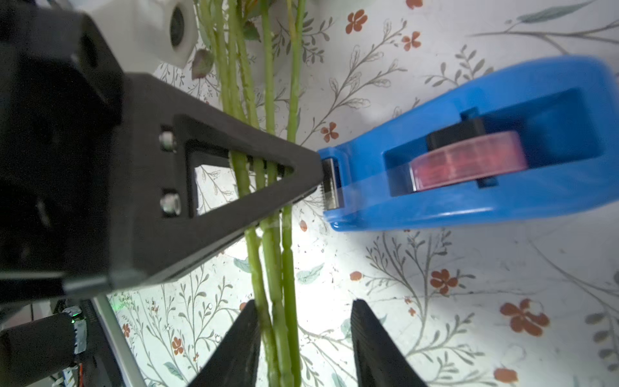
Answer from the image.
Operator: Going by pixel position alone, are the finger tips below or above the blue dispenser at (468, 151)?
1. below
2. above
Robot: 1.
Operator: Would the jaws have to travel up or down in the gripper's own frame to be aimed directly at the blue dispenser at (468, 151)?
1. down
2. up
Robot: 2.
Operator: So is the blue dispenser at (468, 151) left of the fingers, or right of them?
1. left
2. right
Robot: 2.
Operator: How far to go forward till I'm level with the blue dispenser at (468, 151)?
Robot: 1.7 centimetres
